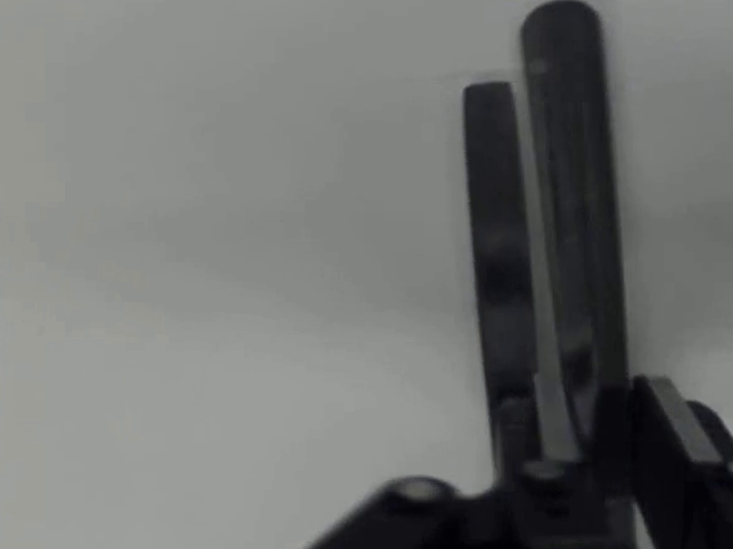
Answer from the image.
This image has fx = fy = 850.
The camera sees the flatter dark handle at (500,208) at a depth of 17.1 cm.
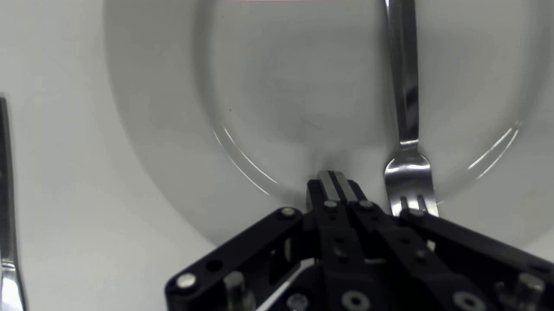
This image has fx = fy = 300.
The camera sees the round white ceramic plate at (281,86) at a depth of 16.2 cm.
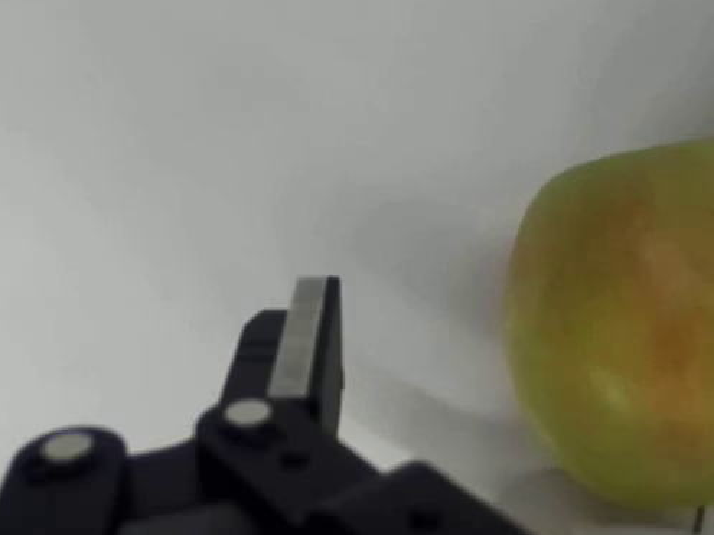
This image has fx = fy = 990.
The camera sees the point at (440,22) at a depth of 21.7 cm.
